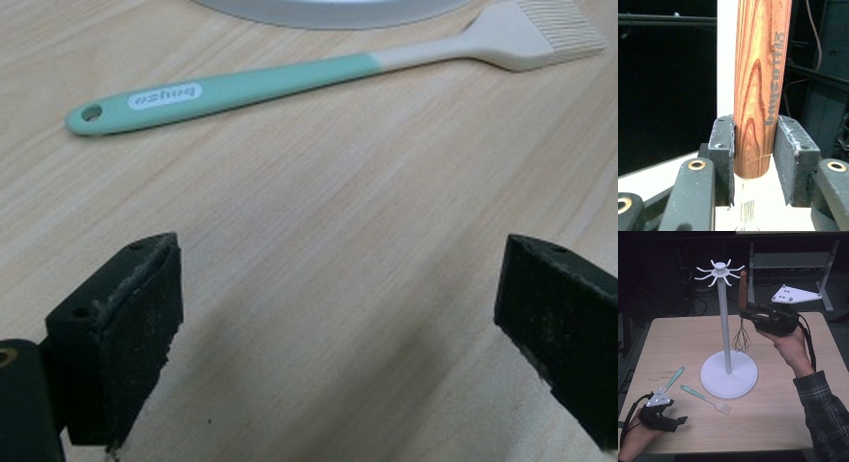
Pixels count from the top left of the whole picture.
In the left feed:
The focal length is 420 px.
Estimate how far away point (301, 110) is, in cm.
14.9
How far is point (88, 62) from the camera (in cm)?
15.5
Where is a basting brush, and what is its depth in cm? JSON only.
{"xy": [329, 74], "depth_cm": 14.9}
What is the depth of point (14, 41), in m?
0.158
